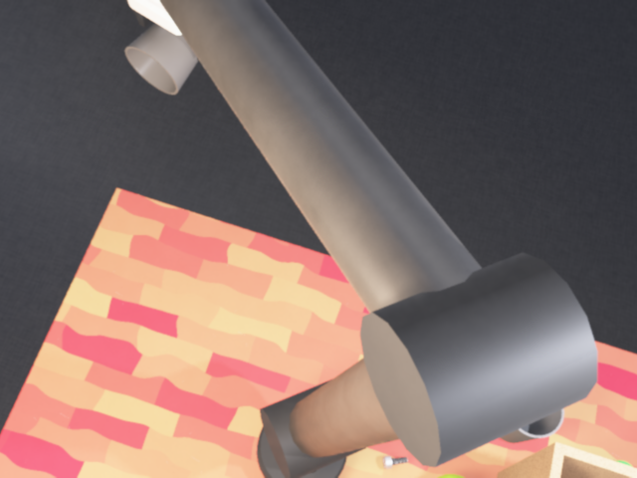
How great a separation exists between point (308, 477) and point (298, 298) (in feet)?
0.907

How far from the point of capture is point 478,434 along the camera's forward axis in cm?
44.8

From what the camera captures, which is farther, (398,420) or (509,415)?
(398,420)

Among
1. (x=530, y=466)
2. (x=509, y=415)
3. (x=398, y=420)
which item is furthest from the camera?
(x=530, y=466)

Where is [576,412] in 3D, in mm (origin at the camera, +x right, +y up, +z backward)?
(388, -261, -1232)

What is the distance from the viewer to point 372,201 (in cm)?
51.8

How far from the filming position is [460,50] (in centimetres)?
242.5

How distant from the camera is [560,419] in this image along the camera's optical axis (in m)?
1.121

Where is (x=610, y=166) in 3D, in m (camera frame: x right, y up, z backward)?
(0.823, 0.203, -2.309)

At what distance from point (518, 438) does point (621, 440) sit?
188mm

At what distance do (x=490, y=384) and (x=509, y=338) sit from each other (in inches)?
1.09

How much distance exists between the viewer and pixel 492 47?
96.22 inches

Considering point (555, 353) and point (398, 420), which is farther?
point (398, 420)

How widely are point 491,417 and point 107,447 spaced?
808 mm

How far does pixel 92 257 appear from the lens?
4.085 feet

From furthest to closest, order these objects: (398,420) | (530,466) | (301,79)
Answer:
1. (530,466)
2. (301,79)
3. (398,420)

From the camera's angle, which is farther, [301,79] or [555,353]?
[301,79]

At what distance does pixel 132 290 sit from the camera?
4.037 ft

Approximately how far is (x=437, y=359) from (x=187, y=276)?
85.6 centimetres

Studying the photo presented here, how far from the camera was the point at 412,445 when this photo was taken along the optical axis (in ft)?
1.591

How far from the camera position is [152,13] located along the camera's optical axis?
905mm

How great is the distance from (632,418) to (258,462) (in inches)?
22.42

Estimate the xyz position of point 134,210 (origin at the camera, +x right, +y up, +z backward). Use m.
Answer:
(-0.292, 0.045, -1.287)
